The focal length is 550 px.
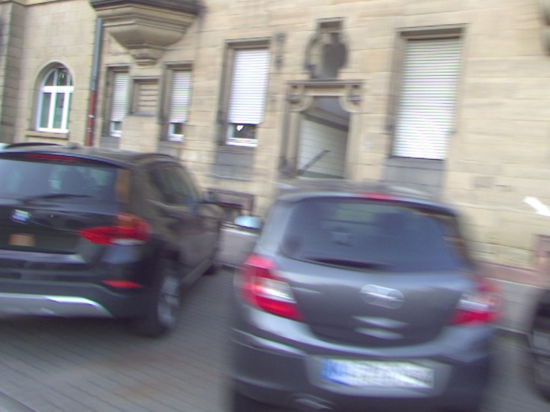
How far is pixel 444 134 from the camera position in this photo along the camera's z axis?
8895mm

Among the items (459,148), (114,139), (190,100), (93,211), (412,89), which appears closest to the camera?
(93,211)

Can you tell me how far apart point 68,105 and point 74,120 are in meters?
1.00

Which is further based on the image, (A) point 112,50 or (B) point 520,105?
(A) point 112,50

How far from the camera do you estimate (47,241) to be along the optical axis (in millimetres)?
4186

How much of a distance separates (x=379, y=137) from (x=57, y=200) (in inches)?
247

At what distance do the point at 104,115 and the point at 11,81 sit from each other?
4375 mm

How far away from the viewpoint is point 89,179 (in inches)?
171

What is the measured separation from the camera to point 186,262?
556cm

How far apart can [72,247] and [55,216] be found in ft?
0.80

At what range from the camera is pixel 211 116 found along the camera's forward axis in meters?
12.2

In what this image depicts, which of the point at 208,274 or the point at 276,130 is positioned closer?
the point at 208,274

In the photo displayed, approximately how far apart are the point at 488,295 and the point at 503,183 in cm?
540

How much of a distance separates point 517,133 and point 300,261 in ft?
20.0

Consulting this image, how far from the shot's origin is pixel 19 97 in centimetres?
1759

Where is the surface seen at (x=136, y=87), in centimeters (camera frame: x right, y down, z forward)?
(-336, -282, 1420)

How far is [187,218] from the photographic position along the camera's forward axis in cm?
555

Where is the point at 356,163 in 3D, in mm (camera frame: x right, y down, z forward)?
(1479, -745, 9757)

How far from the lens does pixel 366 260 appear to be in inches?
115

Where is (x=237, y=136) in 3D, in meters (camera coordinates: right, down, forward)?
(-0.80, -1.49, 12.51)

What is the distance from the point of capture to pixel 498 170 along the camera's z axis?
8.03m

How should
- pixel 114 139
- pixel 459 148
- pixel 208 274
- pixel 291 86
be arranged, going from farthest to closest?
pixel 114 139, pixel 291 86, pixel 459 148, pixel 208 274

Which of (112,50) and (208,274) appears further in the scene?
(112,50)
